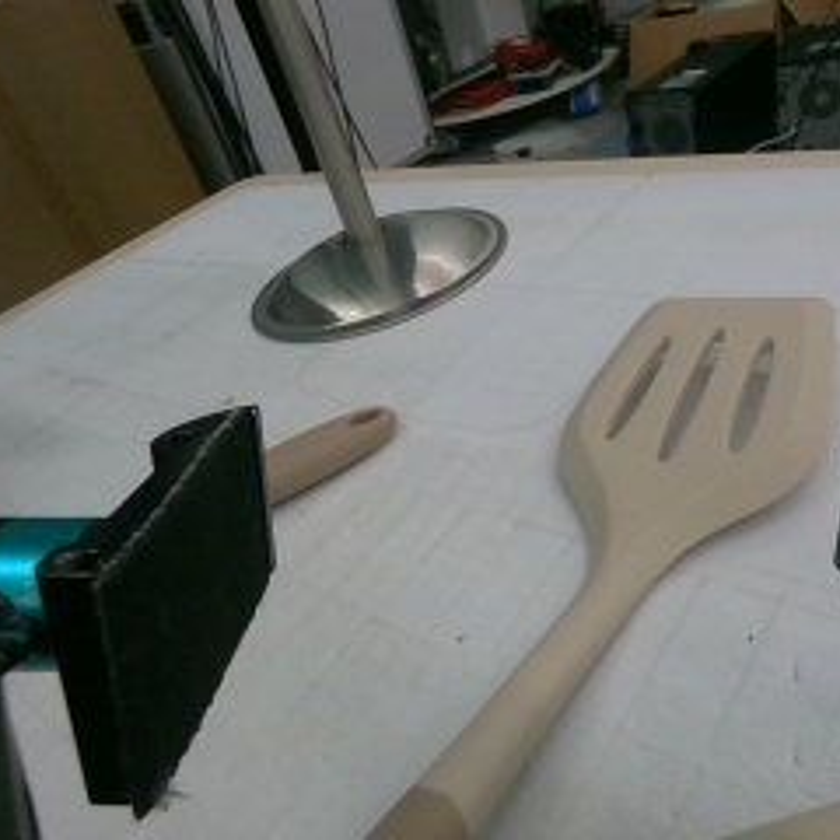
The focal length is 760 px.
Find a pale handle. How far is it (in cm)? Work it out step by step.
Pixel: (453, 778)
Opposite edges: (493, 695), (541, 736)
Span in pixels = sqrt((541 - 493)^2 + (736 - 695)^2) = 63 px
Real span ≈ 1.3 cm
Depth = focal length * real span / span in pixels = 760 * 1.3 / 63 = 15.7 cm
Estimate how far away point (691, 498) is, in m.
0.204
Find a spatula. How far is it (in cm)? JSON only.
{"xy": [694, 432], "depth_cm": 21.9}
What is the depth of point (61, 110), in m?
1.788
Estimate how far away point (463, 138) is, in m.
2.895
